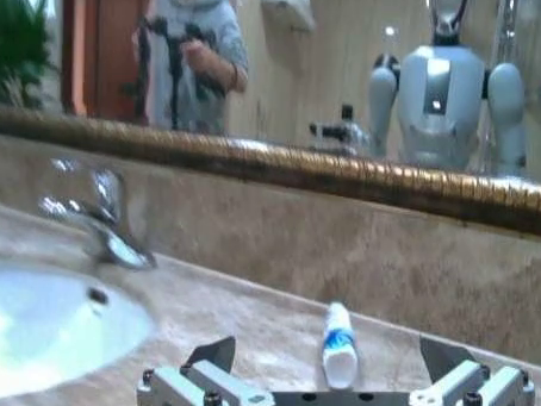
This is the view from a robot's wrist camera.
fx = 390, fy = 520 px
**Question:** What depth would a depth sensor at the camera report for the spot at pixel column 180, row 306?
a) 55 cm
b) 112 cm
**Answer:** a)

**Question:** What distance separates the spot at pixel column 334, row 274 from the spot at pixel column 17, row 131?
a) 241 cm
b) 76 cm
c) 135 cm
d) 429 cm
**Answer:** b)

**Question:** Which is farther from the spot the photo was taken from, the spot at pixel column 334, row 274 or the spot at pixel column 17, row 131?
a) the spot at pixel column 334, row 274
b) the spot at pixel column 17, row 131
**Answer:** b)

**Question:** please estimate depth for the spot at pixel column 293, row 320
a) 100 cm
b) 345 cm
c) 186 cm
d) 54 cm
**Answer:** d)

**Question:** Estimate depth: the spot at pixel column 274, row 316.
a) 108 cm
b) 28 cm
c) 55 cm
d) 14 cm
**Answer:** c)

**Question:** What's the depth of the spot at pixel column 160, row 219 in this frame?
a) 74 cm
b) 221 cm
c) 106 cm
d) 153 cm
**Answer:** a)

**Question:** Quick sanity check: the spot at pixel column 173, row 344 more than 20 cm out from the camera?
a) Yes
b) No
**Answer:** a)

